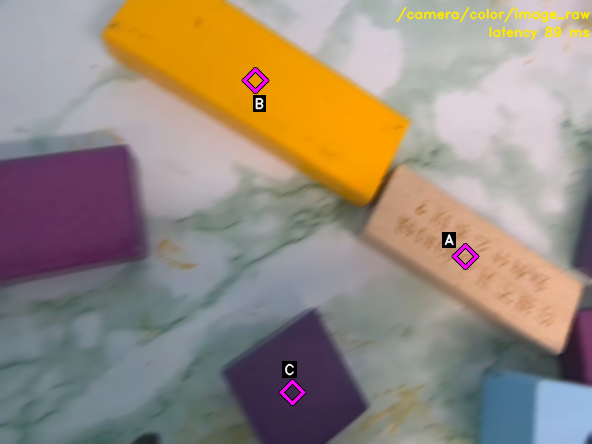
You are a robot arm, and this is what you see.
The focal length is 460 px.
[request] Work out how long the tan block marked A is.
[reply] 7.6 centimetres
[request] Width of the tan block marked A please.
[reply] 2.7 centimetres
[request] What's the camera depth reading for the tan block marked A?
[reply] 14.8 centimetres
